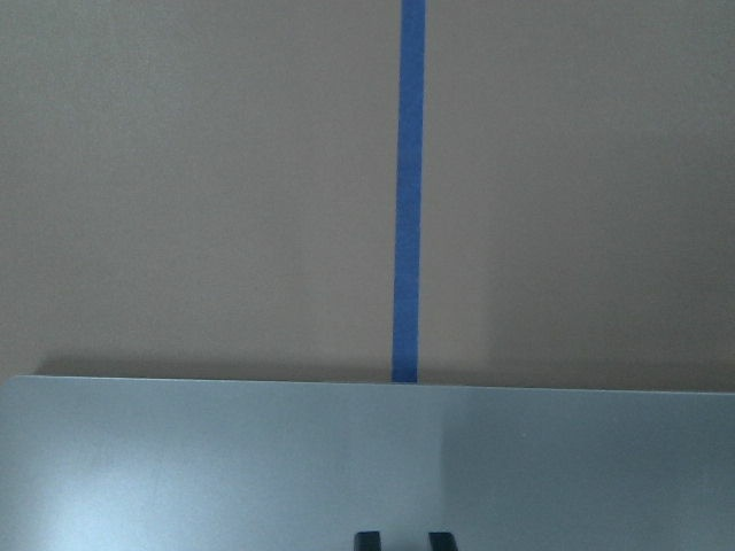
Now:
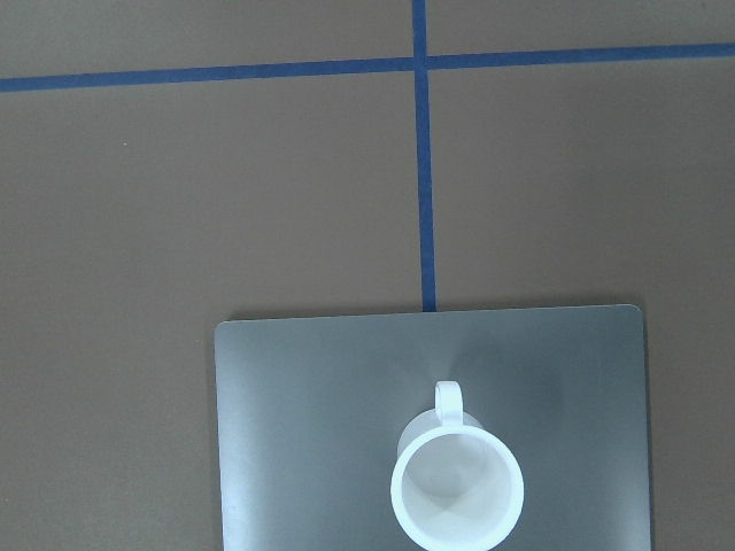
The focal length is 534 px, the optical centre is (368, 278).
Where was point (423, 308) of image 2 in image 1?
[392, 373]
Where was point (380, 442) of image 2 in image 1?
out of view
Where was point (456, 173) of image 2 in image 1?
[468, 132]
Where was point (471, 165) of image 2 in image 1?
[495, 120]
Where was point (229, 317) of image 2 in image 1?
[37, 368]
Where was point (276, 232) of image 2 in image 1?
[138, 217]
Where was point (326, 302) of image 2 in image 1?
[215, 350]
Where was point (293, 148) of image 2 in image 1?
[183, 74]
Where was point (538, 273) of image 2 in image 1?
[611, 324]
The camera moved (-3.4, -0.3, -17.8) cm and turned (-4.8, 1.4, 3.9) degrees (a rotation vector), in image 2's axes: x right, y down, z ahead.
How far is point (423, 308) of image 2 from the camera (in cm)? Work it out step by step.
Match in image 1: (392, 373)
Lens distortion: small
Without the rotation = (392, 373) rotated by (4.8, -1.4, -3.9) degrees = (384, 326)
Parallax in x = 384 - 423 = -39 px
Pixels from centre = 384 - 368 = 16 px
Depth = (focal length * move right - pixels from centre * move ahead) / parallax = (534 * (-3.4) - 16 * (-17.8)) / (-39) = (-1815.6 - (-284.8)) / (-39) = -1530.8 / (-39) = 39.3 cm
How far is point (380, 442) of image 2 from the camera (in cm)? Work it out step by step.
Match in image 1: out of view, so can't triangulate
Estimated depth ~ 38.5 cm
